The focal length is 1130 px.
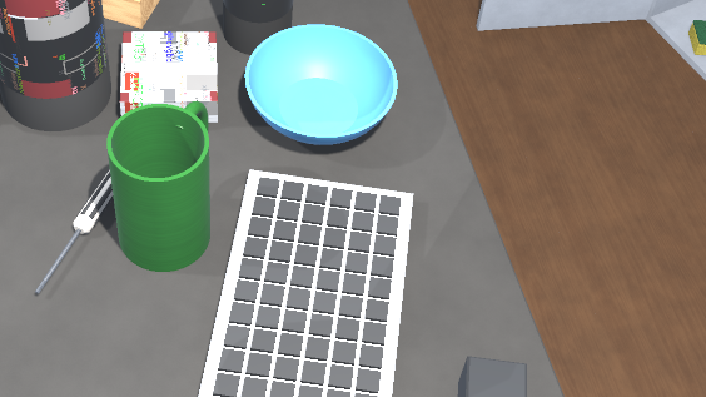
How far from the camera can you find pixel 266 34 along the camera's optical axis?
0.96 meters

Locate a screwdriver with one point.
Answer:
(86, 218)

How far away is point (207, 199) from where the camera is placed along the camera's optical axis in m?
0.81

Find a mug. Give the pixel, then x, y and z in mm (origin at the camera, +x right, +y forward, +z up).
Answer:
[162, 207], at (-130, 776, -6)

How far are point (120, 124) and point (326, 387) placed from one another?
0.23 meters

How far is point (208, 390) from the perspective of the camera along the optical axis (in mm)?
772

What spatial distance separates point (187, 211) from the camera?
791 millimetres

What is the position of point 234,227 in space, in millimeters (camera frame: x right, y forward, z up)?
(-91, 870, -22)

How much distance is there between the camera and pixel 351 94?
956 millimetres

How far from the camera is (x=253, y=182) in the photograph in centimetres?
87.9

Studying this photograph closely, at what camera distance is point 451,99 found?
7.021ft

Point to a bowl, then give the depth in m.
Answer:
(321, 83), 0.961 m

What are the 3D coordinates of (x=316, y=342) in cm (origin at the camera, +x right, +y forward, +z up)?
(-2.6, 79.7, -10.1)

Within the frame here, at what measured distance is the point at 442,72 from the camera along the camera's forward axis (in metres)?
2.18
